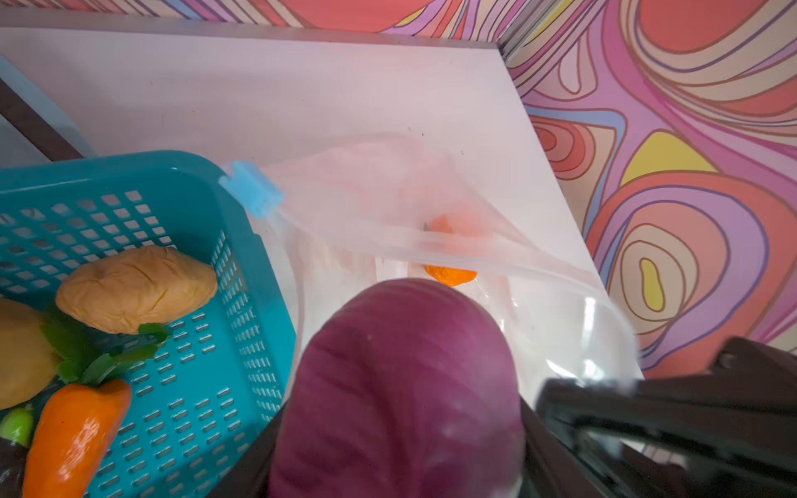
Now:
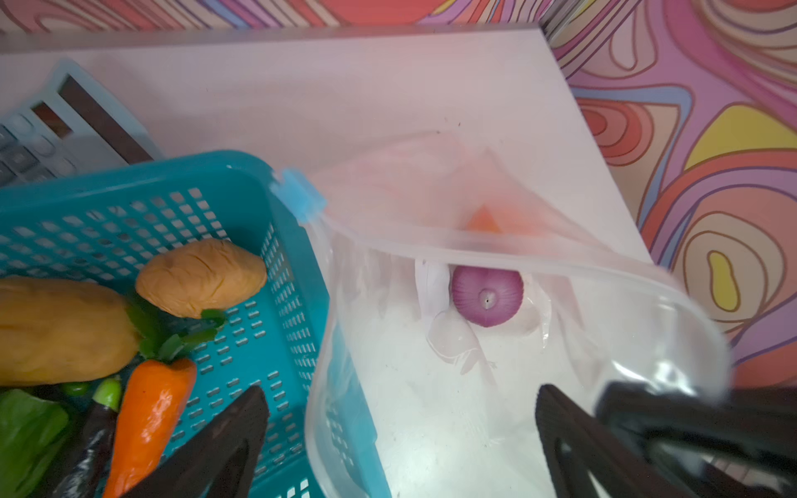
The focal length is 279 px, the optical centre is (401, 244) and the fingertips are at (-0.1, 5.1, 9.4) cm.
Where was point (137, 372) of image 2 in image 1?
[55, 400]
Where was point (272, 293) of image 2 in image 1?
[223, 304]
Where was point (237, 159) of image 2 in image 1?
[184, 161]
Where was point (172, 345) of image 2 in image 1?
[101, 365]
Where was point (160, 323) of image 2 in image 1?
[87, 342]
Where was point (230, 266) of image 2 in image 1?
[174, 276]
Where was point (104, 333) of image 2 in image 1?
[11, 355]
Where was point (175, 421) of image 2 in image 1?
[102, 452]
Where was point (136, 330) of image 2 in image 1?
[54, 350]
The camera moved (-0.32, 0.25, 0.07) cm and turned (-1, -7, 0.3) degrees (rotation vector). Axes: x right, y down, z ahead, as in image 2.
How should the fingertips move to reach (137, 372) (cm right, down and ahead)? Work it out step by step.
In image 1: (55, 400)
Lens distortion: small
Corrected for the turn = (55, 400) rotated by (1, 7, -0.3) degrees = (134, 376)
Shift in y = 376 - 372 = 4 px, too small to triangulate
Depth by eye ~ 19.6 cm
Right of the camera ~ -18.6 cm
Down from the camera ~ 8.5 cm
From the fingertips = (right, down, depth) - fingertips = (-18.6, 8.5, 19.6) - (-0.1, 5.1, 9.4) = (-18.5, 3.4, 10.2) cm
Between the fingers? no
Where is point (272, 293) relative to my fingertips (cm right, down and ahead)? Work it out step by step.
In image 1: (223, 304)
Lens distortion: small
Corrected for the turn = (223, 304) rotated by (1, 7, -0.3) degrees = (268, 296)
Shift in x = 268 - 272 = -4 px, too small to triangulate
Depth by eye ~ 25.6 cm
Right of the camera ~ -11.8 cm
Down from the camera ~ 4.2 cm
From the fingertips = (right, down, depth) - fingertips = (-11.8, 4.2, 25.6) - (-0.1, 5.1, 9.4) = (-11.7, -0.9, 16.2) cm
Between the fingers? no
